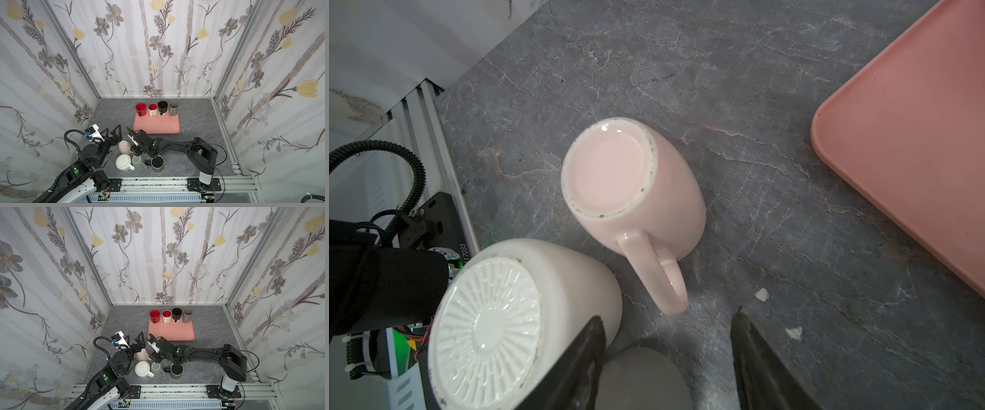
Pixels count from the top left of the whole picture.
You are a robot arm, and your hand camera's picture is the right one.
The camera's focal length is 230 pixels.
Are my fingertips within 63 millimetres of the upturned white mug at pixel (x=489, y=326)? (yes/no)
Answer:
no
